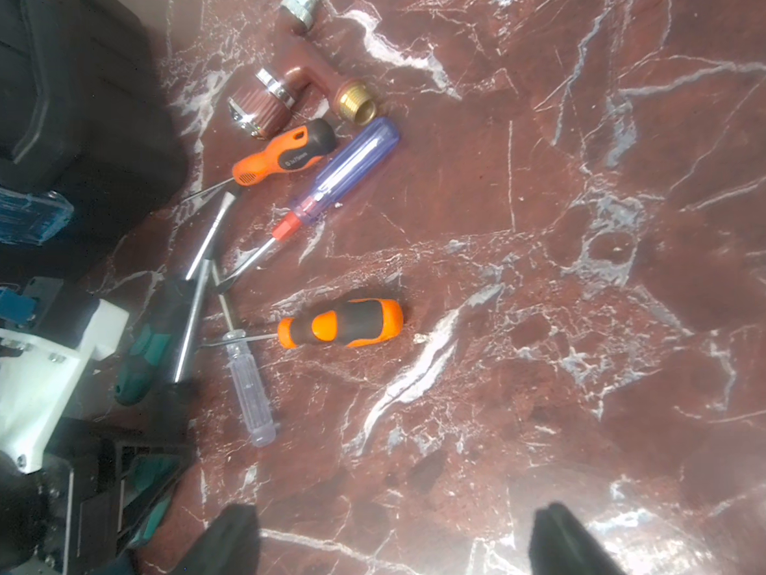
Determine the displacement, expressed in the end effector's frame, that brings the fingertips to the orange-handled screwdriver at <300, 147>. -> Move the gripper 62 mm left, 31 mm up and 226 mm forward.
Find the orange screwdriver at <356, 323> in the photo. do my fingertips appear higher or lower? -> In the photo, the fingertips appear lower than the orange screwdriver at <356, 323>.
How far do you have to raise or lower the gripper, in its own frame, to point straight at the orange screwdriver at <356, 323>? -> The up/down offset of the orange screwdriver at <356, 323> from the tool axis, in gripper coordinates, is 46 mm down.
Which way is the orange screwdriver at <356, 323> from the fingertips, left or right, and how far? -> 22 mm left or so.
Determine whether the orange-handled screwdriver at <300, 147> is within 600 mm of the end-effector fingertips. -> Yes.
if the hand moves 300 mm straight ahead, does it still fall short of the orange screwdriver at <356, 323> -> No.
